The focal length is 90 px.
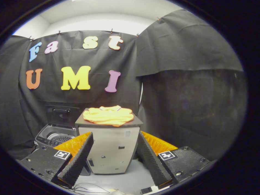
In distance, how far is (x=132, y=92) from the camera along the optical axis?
106.1 centimetres

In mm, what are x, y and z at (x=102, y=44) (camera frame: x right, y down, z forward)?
(-317, -758, 869)

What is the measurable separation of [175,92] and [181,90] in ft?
0.227

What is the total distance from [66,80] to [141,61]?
87.7 centimetres

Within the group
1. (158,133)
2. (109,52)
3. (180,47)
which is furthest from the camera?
(109,52)

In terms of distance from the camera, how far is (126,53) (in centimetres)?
99.2

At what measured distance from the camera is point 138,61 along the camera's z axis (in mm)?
966

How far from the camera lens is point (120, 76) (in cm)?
103.5

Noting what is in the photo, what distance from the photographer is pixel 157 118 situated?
0.790 meters

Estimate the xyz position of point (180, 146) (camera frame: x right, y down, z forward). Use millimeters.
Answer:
(408, 418, 489)

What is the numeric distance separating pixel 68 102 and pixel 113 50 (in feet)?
2.991

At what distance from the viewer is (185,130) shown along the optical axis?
48.9 centimetres

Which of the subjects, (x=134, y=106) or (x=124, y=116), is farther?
(x=134, y=106)

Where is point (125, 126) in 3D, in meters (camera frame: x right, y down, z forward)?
(-0.018, 0.179, 0.452)

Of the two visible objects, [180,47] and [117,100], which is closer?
[180,47]

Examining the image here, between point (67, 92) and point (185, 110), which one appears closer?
point (185, 110)

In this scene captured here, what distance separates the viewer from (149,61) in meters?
0.751

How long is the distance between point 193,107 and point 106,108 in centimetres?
60.2

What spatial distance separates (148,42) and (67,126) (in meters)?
1.237

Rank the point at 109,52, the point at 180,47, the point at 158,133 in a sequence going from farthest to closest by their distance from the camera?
the point at 109,52 → the point at 158,133 → the point at 180,47

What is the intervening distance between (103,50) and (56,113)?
37.45 inches

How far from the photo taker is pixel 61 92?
2.629ft

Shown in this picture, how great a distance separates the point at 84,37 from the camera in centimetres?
75.5
